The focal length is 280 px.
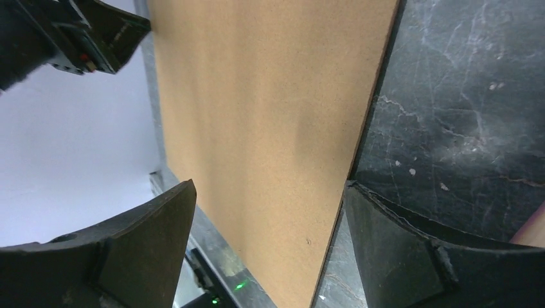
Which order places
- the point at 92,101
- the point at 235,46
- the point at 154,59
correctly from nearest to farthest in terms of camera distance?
the point at 235,46 → the point at 154,59 → the point at 92,101

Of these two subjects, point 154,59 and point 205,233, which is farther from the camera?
point 205,233

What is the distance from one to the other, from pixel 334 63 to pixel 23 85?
47.1 centimetres

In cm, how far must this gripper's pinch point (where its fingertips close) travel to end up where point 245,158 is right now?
9.1

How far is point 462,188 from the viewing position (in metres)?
0.108

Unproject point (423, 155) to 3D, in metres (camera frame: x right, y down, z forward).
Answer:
(0.064, 0.000, 0.117)

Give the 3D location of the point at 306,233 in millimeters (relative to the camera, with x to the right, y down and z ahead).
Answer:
(25, 56, 198)

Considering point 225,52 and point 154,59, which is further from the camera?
point 154,59

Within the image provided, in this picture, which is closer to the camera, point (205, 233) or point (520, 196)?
point (520, 196)

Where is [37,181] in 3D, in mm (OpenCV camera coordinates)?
(-398, 46, 469)

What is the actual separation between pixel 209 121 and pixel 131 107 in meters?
0.304

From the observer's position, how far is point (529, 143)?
0.291 feet

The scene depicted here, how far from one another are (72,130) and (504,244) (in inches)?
22.02

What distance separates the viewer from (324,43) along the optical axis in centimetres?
14.0

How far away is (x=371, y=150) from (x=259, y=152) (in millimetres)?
99

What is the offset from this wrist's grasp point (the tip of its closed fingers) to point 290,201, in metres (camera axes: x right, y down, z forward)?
(0.016, 0.017, 0.052)

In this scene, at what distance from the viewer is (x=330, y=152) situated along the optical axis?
15.8 cm

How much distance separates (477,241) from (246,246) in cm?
24.2

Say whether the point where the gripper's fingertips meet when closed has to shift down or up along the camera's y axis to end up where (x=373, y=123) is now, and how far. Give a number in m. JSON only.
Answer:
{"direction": "up", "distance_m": 0.032}

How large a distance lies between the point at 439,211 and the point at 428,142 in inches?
1.19

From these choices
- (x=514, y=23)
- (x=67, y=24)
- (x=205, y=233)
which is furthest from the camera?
(x=205, y=233)

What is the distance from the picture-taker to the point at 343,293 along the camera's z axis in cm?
18.4

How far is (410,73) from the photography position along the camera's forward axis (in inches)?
4.39

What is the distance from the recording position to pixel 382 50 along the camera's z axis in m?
0.117

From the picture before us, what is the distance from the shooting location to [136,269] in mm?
84

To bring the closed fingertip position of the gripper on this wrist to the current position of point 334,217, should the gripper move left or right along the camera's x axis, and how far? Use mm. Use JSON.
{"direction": "right", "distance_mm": 40}

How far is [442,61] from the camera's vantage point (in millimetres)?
101
